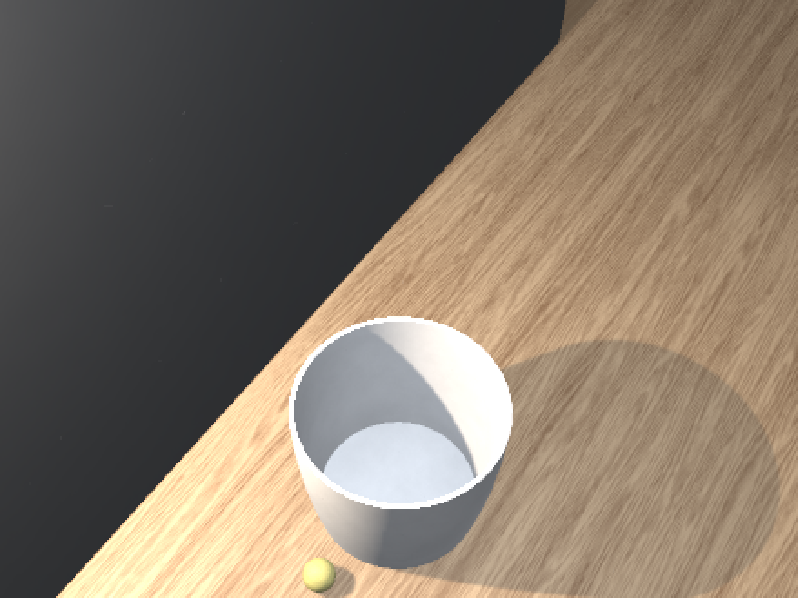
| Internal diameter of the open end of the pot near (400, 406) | 7.1 inches |
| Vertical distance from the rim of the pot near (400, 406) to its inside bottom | 6.1 inches |
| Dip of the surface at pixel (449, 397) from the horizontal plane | 84° |
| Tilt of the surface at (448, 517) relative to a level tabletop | 87° |
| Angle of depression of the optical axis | 52° |
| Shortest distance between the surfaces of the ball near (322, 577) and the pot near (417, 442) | 0.7 inches |
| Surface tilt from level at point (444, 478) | 0° |
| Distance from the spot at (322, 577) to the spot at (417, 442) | 6.9 inches |
